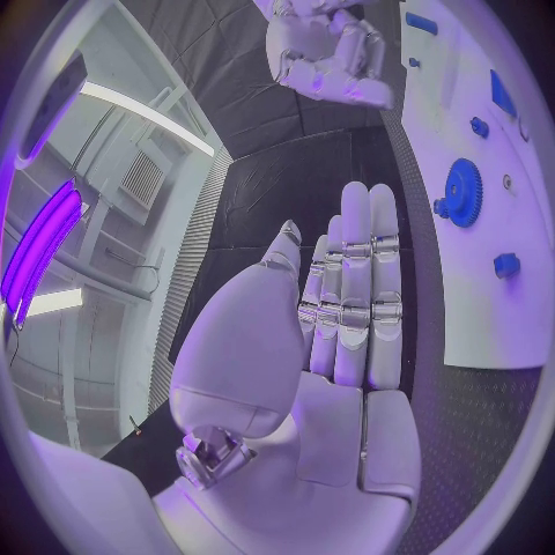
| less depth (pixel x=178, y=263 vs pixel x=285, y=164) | pixel x=285, y=164 |
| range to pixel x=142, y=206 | 151.8 centimeters |
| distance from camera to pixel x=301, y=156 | 93.7 centimeters |
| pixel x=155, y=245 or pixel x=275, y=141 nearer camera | pixel x=275, y=141 |
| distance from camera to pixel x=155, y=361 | 118.2 centimeters |
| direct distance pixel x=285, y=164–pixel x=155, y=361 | 178.8 centimeters |
